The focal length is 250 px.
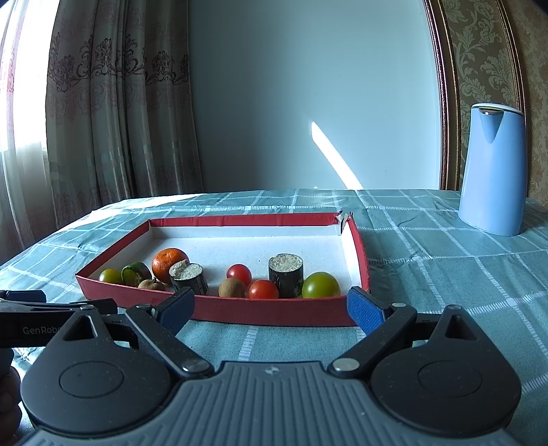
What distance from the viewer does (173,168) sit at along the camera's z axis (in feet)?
4.107

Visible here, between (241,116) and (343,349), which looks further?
(241,116)

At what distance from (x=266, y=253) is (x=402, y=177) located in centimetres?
88.9

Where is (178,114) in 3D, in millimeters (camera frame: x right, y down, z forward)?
(-511, -624, 1241)

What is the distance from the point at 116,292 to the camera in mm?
224

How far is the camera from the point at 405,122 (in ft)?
2.921

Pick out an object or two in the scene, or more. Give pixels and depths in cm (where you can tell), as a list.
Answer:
- tall light-blue plastic jug (492, 170)
- white floor (244, 250): 34.8 cm
- brown longan (232, 287): 23.5 cm

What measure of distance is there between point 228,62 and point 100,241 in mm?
1139

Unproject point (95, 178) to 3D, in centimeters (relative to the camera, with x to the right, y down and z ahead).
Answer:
(-71.5, -20.0, 85.0)

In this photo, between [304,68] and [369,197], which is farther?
[304,68]

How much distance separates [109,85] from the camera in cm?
76.1

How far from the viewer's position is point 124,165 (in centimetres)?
96.5

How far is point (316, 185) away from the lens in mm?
1183

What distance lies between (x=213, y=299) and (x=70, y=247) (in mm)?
407

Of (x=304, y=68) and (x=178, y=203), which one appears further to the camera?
(x=304, y=68)

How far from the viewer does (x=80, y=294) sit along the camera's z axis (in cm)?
25.6

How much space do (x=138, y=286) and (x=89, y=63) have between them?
40.91 inches

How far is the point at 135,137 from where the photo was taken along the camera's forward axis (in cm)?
98.3
